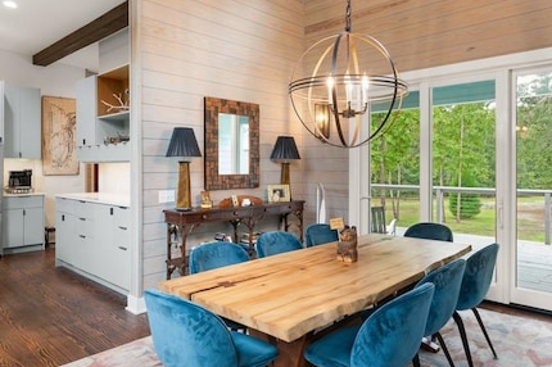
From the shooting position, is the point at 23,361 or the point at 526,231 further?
the point at 526,231

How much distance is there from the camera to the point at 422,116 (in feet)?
14.1

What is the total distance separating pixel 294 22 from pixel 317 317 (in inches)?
179

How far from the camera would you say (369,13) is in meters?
4.71

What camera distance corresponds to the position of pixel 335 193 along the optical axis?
5067 millimetres

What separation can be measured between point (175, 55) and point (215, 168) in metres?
1.19

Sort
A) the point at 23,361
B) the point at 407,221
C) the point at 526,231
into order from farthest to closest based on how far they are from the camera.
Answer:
the point at 407,221
the point at 526,231
the point at 23,361

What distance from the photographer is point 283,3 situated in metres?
5.19

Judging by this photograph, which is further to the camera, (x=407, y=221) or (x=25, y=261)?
(x=25, y=261)

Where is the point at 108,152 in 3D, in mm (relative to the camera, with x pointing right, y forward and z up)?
(-1918, 5054, 366)

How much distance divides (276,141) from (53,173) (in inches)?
188

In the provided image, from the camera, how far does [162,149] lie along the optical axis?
13.4ft

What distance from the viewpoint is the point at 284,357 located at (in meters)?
2.08

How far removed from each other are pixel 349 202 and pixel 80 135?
3.65 metres

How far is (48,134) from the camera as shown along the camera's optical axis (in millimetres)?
7631

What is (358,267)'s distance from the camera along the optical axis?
243cm

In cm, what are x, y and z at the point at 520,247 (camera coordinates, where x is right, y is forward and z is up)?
(237, 365, -61)

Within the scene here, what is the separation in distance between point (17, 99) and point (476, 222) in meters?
7.22

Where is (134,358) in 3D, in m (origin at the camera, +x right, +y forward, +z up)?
(-0.98, 3.00, -1.23)

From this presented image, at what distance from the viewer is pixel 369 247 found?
119 inches

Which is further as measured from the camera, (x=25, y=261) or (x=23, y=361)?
(x=25, y=261)

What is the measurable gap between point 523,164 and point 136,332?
376 cm

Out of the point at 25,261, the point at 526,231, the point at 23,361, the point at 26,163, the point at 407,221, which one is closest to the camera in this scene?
the point at 23,361
